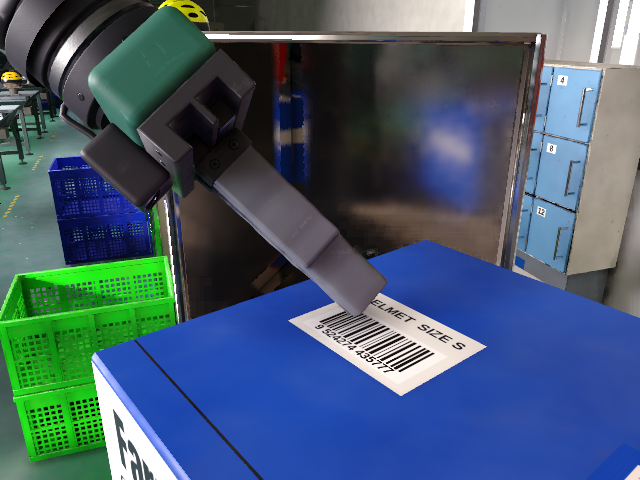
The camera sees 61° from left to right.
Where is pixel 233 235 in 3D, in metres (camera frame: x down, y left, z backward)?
(-0.005, 0.097, -0.606)

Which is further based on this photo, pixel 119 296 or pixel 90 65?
pixel 119 296

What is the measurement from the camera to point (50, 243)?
14.081ft

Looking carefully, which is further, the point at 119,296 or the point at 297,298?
the point at 119,296

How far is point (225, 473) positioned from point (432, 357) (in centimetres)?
11.0

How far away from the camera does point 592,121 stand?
1.973m

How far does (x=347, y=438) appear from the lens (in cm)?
20.1

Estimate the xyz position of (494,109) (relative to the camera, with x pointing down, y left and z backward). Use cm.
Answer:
(-15.5, -20.7, -63.9)

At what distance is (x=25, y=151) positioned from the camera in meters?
7.519

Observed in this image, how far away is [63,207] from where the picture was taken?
4000mm

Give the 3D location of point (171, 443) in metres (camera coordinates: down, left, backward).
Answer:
(0.075, 0.055, -0.198)

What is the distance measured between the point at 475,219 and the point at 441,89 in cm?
16.9

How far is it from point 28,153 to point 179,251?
7.888 meters

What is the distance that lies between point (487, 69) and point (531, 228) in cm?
187.0

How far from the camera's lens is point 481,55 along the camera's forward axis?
0.624 metres

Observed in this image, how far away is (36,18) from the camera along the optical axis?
0.221 metres

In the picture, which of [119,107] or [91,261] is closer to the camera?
[119,107]

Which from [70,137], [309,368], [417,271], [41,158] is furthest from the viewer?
[70,137]

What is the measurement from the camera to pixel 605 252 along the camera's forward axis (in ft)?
7.311

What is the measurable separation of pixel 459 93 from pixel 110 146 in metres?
0.501

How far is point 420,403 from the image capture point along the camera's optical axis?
220 mm

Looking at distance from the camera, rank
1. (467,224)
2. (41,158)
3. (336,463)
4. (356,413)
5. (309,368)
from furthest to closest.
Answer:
(41,158) → (467,224) → (309,368) → (356,413) → (336,463)

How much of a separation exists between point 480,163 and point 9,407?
252.8 centimetres
